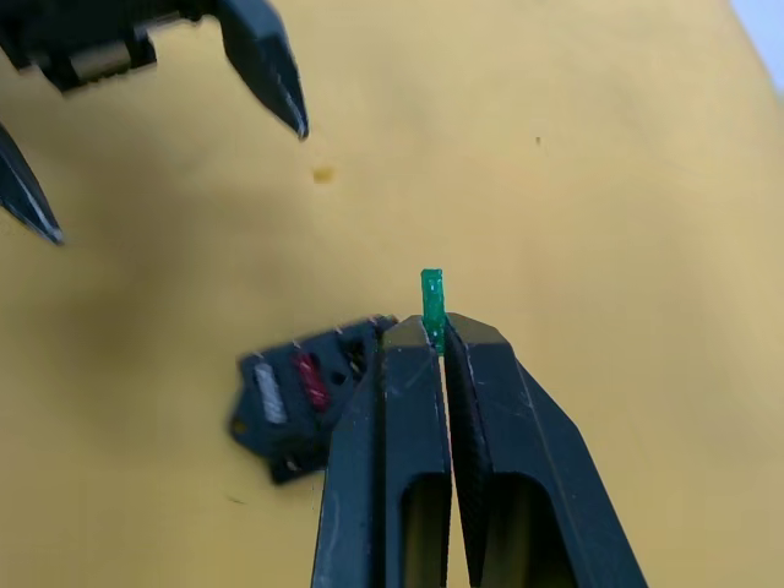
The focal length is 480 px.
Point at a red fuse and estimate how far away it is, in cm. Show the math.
Location: (314, 386)
Edge pixels: (300, 352), (324, 411)
Apparent size = √((324 − 300)² + (411 − 352)²) = 64 px
Physical size ≈ 2.6 cm
Depth = focal length × physical size ÷ apparent size = 480 × 2.6 ÷ 64 = 19.5 cm
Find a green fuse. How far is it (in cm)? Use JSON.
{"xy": [434, 317], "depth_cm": 9.4}
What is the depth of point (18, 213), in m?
0.137
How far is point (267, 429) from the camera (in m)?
0.178
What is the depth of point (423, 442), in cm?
6.2
